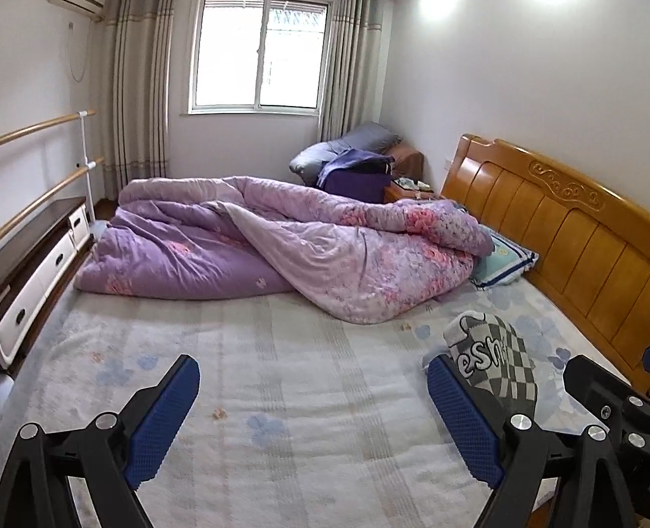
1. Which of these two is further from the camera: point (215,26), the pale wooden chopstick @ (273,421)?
Not in frame
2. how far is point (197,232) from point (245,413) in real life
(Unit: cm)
76.1
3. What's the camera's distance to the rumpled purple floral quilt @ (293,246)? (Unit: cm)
104.2
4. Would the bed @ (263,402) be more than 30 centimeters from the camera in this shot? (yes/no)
Yes
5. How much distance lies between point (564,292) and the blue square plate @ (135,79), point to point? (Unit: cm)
Can't see any blue square plate
